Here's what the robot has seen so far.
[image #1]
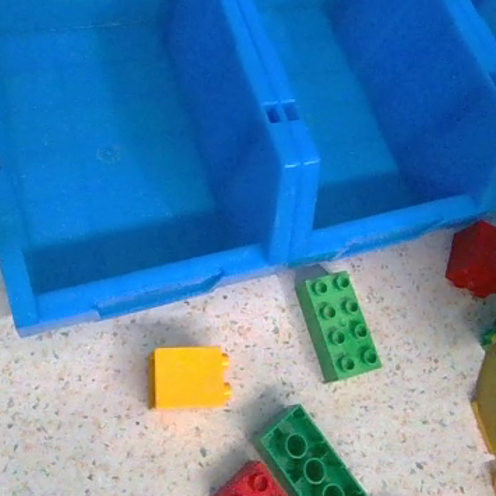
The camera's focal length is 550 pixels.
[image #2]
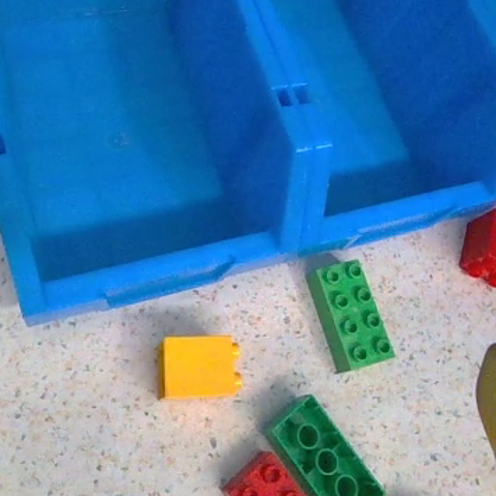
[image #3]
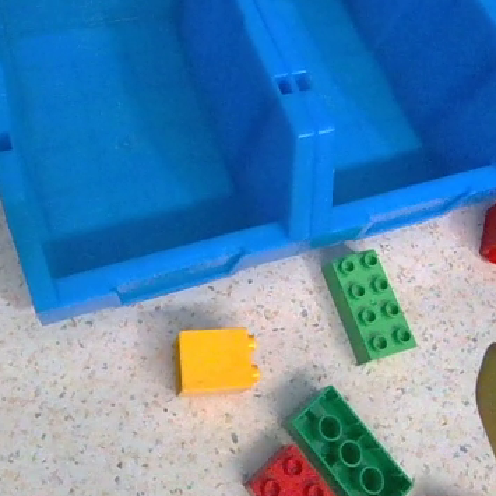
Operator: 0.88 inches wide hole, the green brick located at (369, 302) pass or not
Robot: Nope
